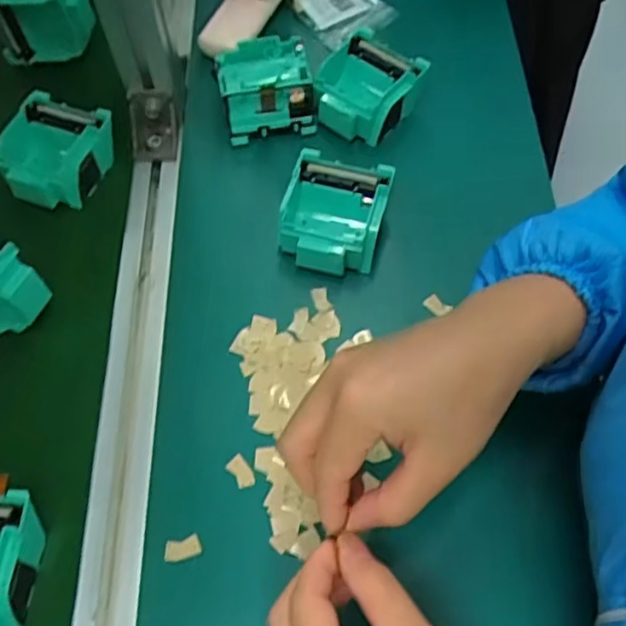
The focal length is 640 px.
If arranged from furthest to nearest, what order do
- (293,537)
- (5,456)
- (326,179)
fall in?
(326,179), (5,456), (293,537)

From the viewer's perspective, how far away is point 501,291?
34.2 centimetres

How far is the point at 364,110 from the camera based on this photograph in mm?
498

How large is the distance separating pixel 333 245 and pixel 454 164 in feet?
0.617

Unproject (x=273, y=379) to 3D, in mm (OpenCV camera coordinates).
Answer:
(-27, 44, 431)

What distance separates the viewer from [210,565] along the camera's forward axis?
393 millimetres

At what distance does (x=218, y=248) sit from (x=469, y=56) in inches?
9.02

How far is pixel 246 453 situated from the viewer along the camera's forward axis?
414 millimetres

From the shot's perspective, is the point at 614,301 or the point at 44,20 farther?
the point at 44,20

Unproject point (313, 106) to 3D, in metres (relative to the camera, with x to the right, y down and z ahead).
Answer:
(0.000, -0.163, 0.509)

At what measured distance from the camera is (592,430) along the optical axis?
1.040ft

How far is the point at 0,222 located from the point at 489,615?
0.436m

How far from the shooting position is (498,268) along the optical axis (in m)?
0.385

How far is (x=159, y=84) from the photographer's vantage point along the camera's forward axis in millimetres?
493

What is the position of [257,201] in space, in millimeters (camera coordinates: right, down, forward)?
(-43, -86, 498)

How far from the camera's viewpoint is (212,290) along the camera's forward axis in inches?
18.47

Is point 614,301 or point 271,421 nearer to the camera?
point 614,301

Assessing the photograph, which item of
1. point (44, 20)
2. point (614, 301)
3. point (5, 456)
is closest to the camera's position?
point (614, 301)

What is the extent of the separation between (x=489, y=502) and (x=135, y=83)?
397 millimetres

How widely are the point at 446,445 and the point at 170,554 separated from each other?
192 millimetres

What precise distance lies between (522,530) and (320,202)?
260mm

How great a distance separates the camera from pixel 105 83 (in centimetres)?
57.1
